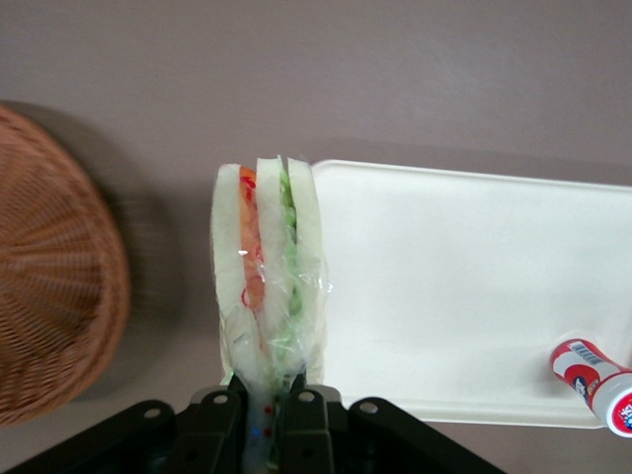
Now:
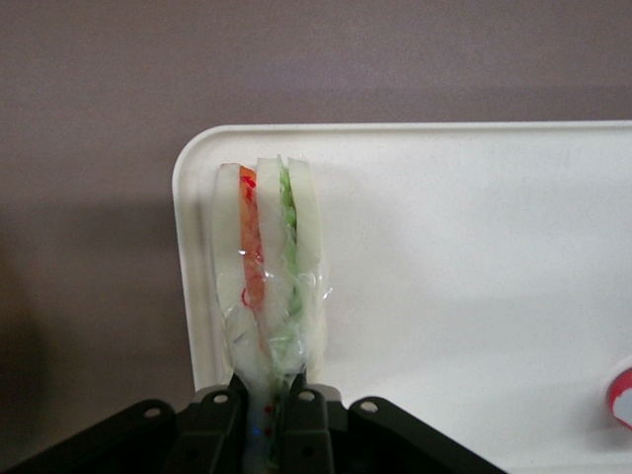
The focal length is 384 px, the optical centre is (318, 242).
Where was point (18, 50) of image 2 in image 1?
[210, 101]
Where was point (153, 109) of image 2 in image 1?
[286, 144]
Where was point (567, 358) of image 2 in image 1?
[528, 330]
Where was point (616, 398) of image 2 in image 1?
[556, 359]
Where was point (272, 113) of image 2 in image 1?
[360, 154]
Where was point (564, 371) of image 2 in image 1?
[525, 339]
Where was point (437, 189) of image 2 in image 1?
[457, 211]
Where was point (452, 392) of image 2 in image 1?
[451, 346]
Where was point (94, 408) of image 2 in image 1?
[211, 335]
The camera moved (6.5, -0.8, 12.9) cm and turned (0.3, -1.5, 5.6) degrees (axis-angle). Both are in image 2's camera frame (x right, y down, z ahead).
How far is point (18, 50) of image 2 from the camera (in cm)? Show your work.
In image 1: (210, 101)
Lens distortion: small
Corrected for the turn = (210, 101) rotated by (-0.3, 1.5, -5.6) degrees = (208, 115)
Shift in x = 208 - 18 = 190 px
Pixels from centre = 208 - 318 = -110 px
Depth = (focal length * move right - pixels from centre * move ahead) / shift = (384 * 6.5 - (-110) * 12.9) / 190 = (2496 - (-1419)) / 190 = 3915 / 190 = 20.6 cm
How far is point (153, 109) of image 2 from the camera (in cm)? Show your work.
In image 1: (286, 144)
Lens distortion: small
Corrected for the turn = (286, 144) rotated by (-0.3, 1.5, -5.6) degrees = (287, 149)
Shift in x = 287 - 153 = 134 px
Pixels from centre = 287 - 318 = -31 px
Depth = (focal length * move right - pixels from centre * move ahead) / shift = (384 * 6.5 - (-31) * 12.9) / 134 = (2496 - (-399.9)) / 134 = 2895.9 / 134 = 21.6 cm
